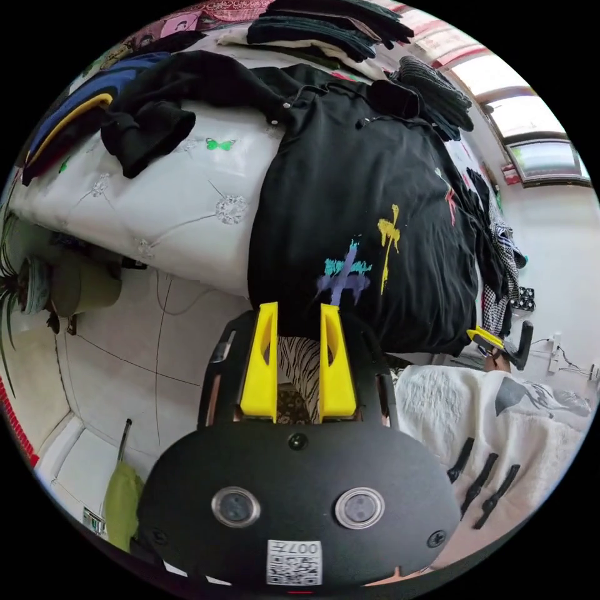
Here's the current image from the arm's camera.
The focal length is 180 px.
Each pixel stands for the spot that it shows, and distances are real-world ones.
Distance, the spot at pixel (238,213) to the spot at pixel (292,205)?
Answer: 69 mm
From the camera, how far is the spot at pixel (187,175)?
Answer: 163 mm
The spot at pixel (202,362) is how far from the spot at pixel (247,281)?
Answer: 1078 mm
camera to the spot at pixel (202,362) distance pls
Answer: 1023 mm
How far into the scene is the spot at pixel (247,281), counting from the camera?
Answer: 220 mm
I need to know if the spot at pixel (399,179) is closer than 100 mm to the camera. (yes/no)
Answer: No
Calculate the distance from the spot at pixel (187,175) to the spot at pixel (399,179).
Answer: 350 mm
Is the gap between the camera and the spot at pixel (292,205) smaller than 130 mm? (yes/no)
Answer: No
